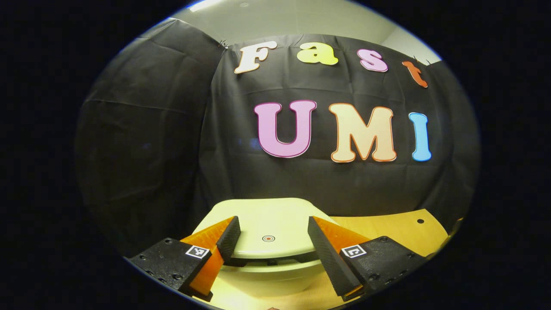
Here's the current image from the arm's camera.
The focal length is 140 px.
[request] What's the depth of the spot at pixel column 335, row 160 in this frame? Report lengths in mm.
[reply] 581 mm
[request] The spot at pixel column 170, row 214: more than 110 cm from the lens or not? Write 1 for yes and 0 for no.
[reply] 0
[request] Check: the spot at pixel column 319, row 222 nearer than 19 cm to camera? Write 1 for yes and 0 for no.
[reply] 1
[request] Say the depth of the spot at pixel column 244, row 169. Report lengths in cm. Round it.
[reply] 73 cm
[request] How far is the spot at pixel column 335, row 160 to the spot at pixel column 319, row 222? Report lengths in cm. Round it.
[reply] 51 cm
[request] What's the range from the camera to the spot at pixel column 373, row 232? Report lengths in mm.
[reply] 382 mm
